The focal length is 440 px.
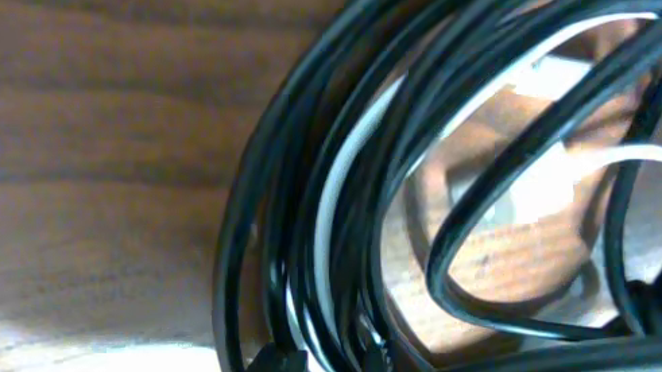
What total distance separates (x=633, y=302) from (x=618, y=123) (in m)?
0.047

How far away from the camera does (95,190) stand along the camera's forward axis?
0.072 meters

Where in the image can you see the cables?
(432, 208)

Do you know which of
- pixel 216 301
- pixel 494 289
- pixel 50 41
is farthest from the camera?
pixel 494 289

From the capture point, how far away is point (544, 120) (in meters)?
0.087

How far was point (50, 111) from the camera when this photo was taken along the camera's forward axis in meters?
0.066

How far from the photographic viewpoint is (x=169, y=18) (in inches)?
2.64

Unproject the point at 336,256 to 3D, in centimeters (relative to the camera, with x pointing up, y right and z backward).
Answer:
(-1.4, 0.1, -8.4)

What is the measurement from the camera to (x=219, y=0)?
6.9 centimetres

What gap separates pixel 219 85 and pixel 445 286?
0.064m

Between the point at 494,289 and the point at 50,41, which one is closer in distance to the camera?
the point at 50,41

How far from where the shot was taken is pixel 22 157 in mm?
67

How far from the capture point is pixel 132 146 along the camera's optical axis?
72 millimetres

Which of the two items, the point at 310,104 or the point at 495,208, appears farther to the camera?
the point at 495,208

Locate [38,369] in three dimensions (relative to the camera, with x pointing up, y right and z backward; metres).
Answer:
(-0.035, -0.056, -0.080)

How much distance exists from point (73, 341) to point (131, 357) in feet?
0.037

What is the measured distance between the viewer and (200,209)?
0.080m

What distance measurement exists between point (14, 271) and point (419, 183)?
7.6cm
